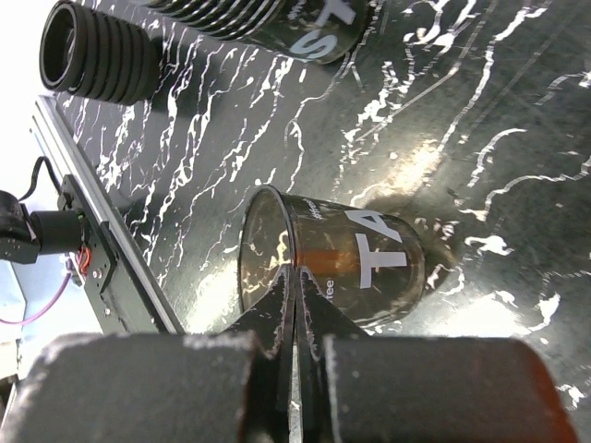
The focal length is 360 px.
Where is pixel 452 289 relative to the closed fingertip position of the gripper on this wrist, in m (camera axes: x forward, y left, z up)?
(0.072, -0.096, -0.020)

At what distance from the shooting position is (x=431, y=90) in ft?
0.733

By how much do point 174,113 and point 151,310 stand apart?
23.7 cm

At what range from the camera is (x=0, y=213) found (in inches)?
17.13

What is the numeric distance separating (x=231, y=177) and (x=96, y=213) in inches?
11.78

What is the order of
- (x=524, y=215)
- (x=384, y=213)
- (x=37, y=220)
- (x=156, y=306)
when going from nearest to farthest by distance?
1. (x=524, y=215)
2. (x=384, y=213)
3. (x=156, y=306)
4. (x=37, y=220)

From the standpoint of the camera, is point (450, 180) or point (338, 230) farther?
point (450, 180)

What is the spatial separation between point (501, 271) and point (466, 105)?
99mm

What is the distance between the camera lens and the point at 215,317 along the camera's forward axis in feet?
1.199

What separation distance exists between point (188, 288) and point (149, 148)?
175mm

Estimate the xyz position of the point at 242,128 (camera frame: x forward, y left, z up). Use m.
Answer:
(0.329, 0.052, 0.088)

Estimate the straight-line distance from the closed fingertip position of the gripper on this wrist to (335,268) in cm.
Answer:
2.5

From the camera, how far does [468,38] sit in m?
0.209

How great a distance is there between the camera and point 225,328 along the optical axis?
8.3 centimetres

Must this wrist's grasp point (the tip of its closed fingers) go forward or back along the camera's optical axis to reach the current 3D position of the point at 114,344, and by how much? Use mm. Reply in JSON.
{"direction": "back", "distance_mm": 115}

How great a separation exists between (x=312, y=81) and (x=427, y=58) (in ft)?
0.291

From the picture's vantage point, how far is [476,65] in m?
0.207

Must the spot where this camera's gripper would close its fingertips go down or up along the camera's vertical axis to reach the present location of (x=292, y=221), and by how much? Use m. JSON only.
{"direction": "up", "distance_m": 0.021}

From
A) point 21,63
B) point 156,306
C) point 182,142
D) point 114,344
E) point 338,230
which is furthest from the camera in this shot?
point 21,63

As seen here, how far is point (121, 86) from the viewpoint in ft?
1.244

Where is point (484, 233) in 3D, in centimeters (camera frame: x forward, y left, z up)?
(20.9, -10.7, -0.4)

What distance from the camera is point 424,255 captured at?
0.750ft

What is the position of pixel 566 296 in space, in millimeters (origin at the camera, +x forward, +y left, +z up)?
(186, -139, -37)

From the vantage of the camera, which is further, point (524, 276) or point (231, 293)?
point (231, 293)

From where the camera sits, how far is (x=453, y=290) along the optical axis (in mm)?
221

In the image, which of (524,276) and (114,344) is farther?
(524,276)

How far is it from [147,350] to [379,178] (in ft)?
0.755
